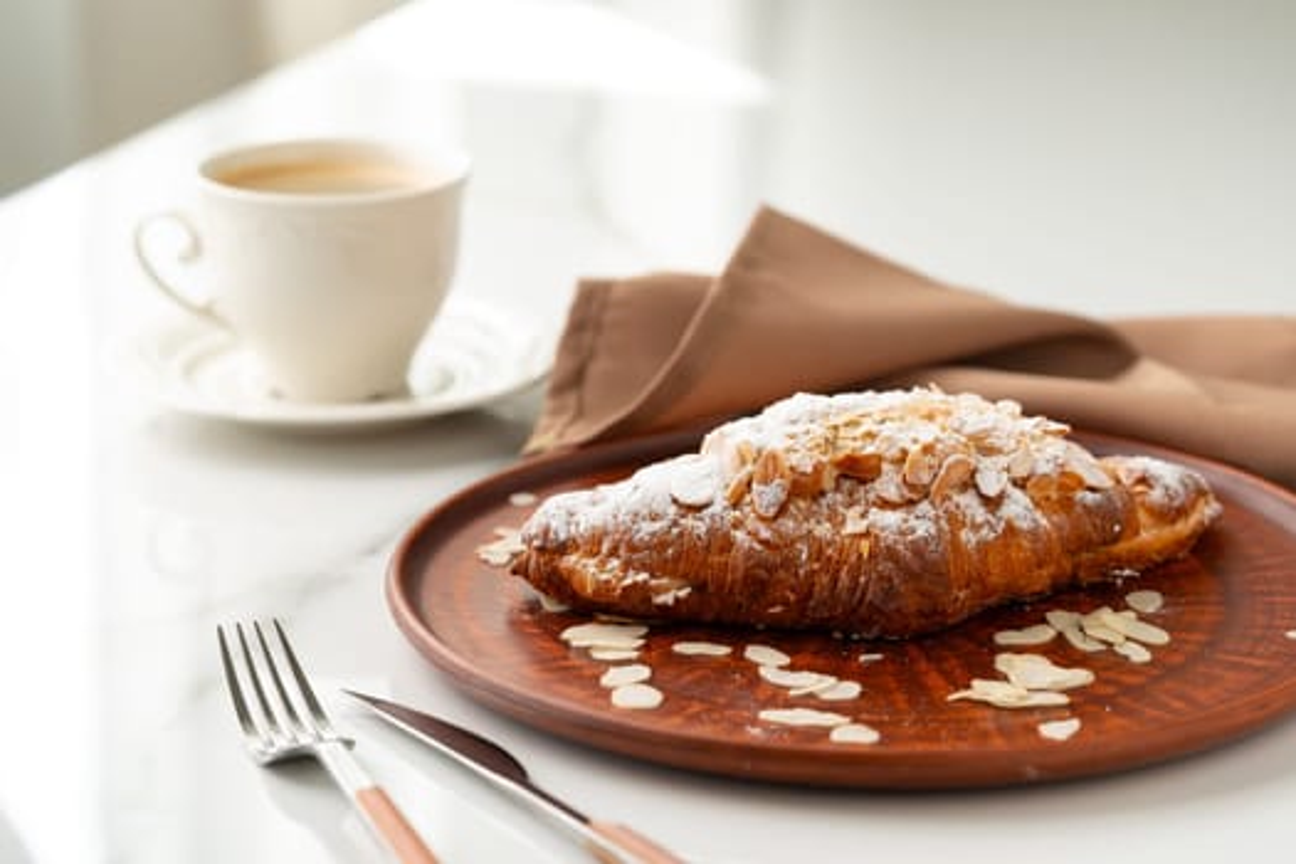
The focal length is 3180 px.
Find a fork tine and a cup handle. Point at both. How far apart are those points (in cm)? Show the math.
Fork tine: pixel (260, 692), depth ≈ 84.2 cm
Cup handle: pixel (181, 257), depth ≈ 108.2 cm
Gap in the image plane ≈ 14.0 cm
Depth gap = 108.2 - 84.2 = 24.0 cm
Distance = √(gap in the image plane² + depth gap²) = √(14.0² + 24.0²) = 27.8 cm
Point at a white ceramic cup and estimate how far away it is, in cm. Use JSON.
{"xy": [319, 257], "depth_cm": 104.9}
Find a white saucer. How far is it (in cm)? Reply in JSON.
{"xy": [438, 371], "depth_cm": 111.4}
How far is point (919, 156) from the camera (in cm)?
141.1
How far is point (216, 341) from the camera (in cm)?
112.8
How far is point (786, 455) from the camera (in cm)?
87.2
